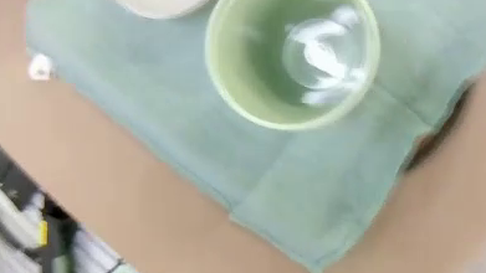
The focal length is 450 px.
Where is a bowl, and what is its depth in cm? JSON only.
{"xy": [291, 41], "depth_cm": 37.4}
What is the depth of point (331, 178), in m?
0.389
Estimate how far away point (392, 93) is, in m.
0.368
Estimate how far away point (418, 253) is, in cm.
40.7
